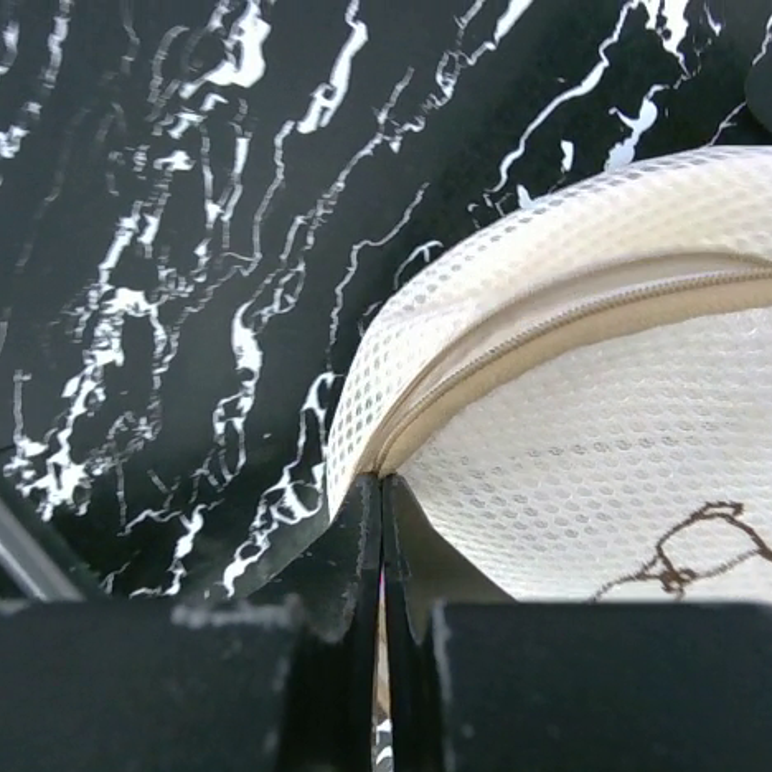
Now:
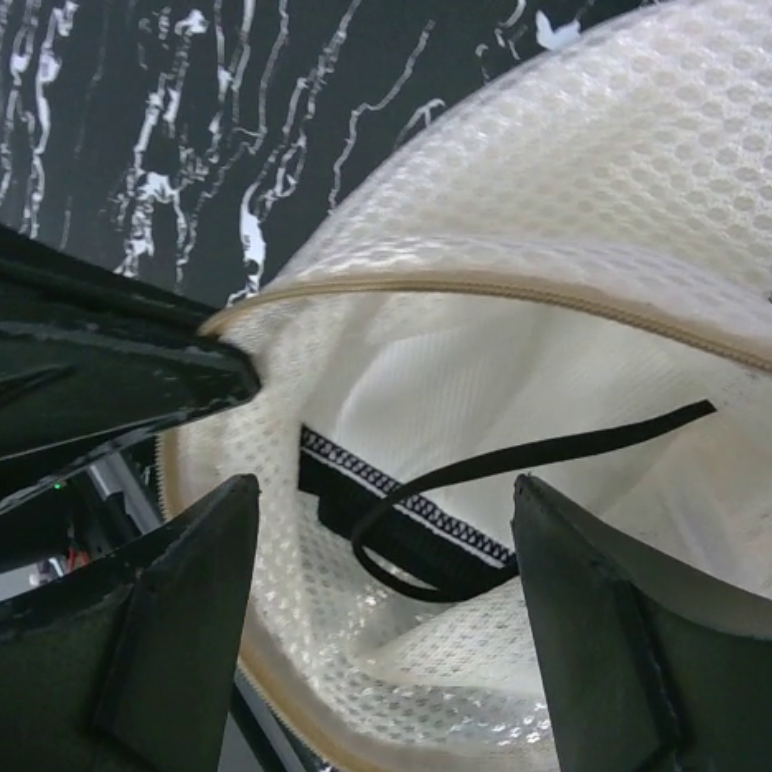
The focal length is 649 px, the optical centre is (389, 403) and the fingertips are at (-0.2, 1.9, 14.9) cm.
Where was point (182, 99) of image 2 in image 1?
[161, 225]
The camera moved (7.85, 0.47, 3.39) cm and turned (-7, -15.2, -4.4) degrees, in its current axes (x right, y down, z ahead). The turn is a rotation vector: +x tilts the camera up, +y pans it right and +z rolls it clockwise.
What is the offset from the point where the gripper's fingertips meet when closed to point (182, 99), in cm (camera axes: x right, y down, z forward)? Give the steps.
Same point in image 1: (161, 225)
Lens distortion: small
Without the rotation = (161, 225) rotated by (7, 15.2, 4.4) degrees = (353, 138)
Shift in x = 353 - 182 = 171 px
Pixels from centre = 353 - 389 = -36 px
Depth = (focal length × move right - pixels from centre × move ahead) / shift = (649 × 7.85 - (-36) × 3.39) / 171 = (5094.65 - (-122.04)) / 171 = 5216.69 / 171 = 30.5 cm
Right of the camera = (x - centre x) × depth / focal length = (182 - 389) × 30.5 / 649 = -9.7 cm
Down from the camera = (y - centre y) × depth / focal length = (99 - 403) × 30.5 / 649 = -14.3 cm
Offset = (right, down, depth) - fingertips = (-9.7, -14.3, 30.5) - (-0.2, 1.9, 14.9) = (-9.5, -16.2, 15.6) cm
Between the fingers? no
